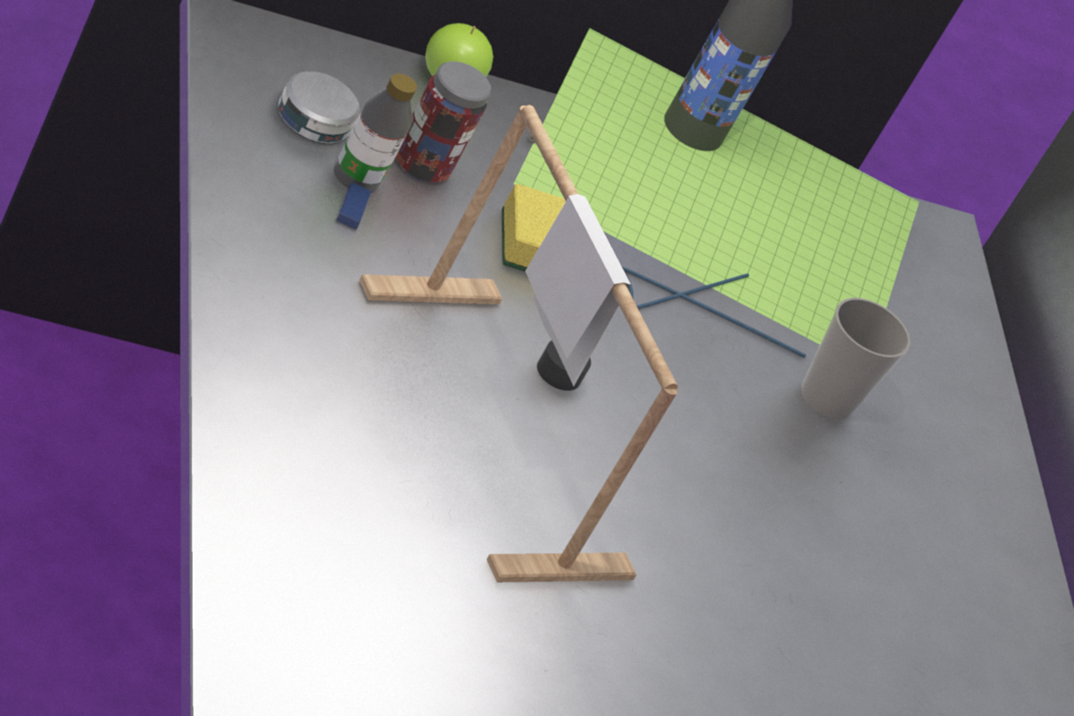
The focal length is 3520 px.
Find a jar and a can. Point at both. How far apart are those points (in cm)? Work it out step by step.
Jar: at (444, 121), depth ≈ 379.6 cm
Can: at (319, 107), depth ≈ 381.5 cm
Offset across the image ≈ 13.7 cm
Depth offset = 381.5 − 379.6 = 1.9 cm
Total distance = √(offset across the image² + depth offset²) = √(13.7² + 1.9²) = 13.8 cm
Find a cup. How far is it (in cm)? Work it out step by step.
Pixel: (853, 356)
Edges: (806, 402), (888, 310)
Size in the image = √((888 − 806)² + (402 − 310)²) = 123 px
True size ≈ 13.4 cm
Distance from the camera = focal length × true size ÷ size in the image = 3520 × 13.4 ÷ 123 = 383.5 cm
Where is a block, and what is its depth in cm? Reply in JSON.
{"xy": [353, 205], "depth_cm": 375.4}
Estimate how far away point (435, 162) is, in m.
3.832
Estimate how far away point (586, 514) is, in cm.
344.0
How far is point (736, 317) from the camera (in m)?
3.912
